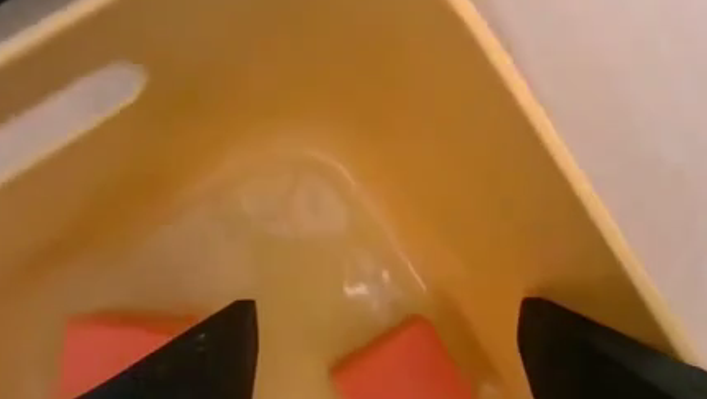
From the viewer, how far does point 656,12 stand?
17.5 centimetres

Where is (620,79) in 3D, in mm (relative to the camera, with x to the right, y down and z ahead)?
(84, -37, 171)

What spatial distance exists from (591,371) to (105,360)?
0.121 metres

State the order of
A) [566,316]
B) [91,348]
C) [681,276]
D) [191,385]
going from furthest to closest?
[681,276] > [91,348] > [566,316] > [191,385]

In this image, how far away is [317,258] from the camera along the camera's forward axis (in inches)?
6.20

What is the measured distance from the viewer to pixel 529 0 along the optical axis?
17.1 cm

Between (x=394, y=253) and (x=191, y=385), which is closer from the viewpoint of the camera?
(x=191, y=385)

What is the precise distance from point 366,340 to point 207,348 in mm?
84

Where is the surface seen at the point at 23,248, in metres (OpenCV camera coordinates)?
(-0.085, 0.013, 0.133)

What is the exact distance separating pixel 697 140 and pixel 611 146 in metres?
0.029

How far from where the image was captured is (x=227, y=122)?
14.3 centimetres

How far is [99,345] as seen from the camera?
5.50 inches

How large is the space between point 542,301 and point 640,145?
0.314 feet

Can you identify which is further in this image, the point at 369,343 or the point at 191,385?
the point at 369,343

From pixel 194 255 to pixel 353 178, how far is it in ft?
0.172

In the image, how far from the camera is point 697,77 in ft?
0.569

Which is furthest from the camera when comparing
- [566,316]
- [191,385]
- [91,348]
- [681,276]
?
[681,276]

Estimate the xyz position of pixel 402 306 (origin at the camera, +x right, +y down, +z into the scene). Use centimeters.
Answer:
(1.5, 3.2, 15.7)

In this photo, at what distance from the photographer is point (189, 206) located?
156 mm

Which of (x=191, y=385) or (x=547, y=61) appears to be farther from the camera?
(x=547, y=61)

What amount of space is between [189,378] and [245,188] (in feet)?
0.307

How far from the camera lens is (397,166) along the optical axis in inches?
5.84

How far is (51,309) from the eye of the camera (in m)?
0.150
